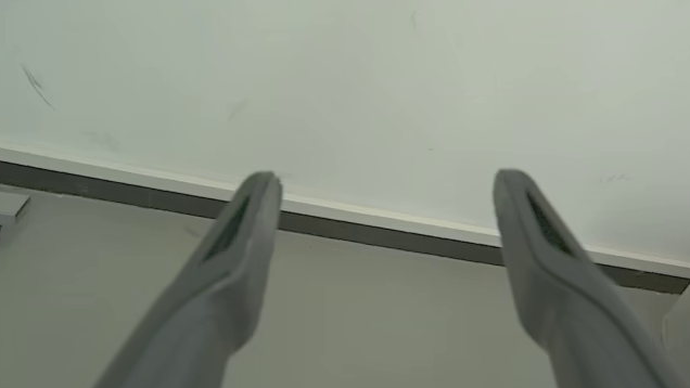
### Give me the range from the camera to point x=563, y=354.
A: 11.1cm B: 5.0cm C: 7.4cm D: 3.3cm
C: 7.4cm

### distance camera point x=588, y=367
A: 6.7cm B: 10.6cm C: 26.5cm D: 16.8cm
A: 6.7cm

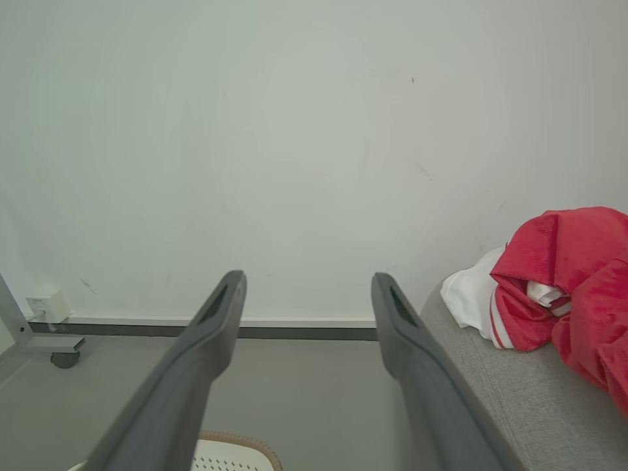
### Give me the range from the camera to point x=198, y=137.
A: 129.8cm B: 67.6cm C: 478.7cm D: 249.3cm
B: 67.6cm

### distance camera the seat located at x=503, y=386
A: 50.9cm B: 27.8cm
B: 27.8cm

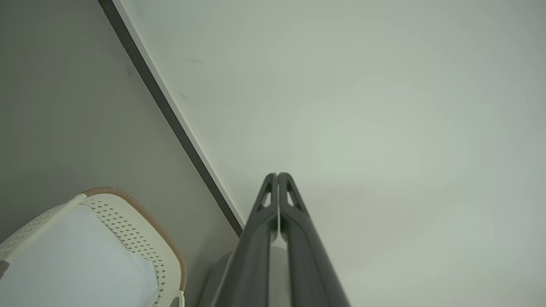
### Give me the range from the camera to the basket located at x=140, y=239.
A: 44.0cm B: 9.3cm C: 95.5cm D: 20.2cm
A: 44.0cm

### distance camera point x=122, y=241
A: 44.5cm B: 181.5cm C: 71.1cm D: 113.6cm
A: 44.5cm

